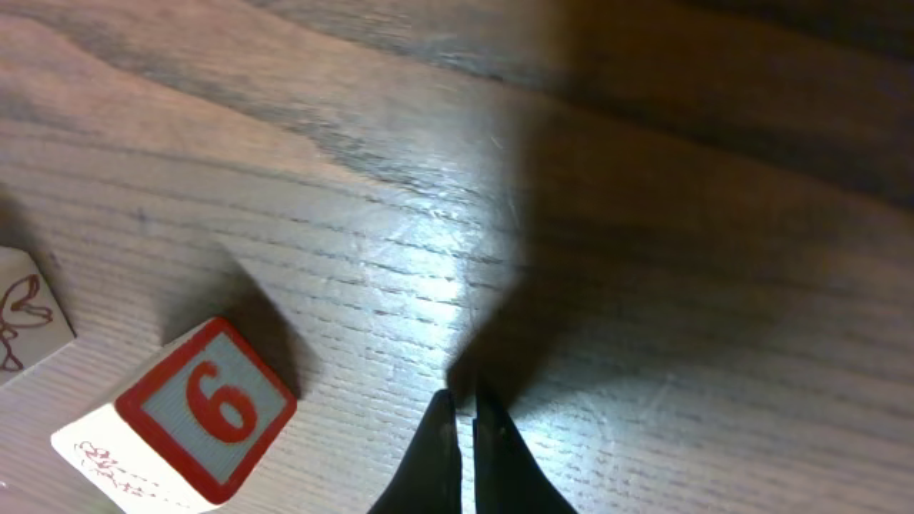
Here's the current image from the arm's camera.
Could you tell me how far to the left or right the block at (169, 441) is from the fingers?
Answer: Left 5.4cm.
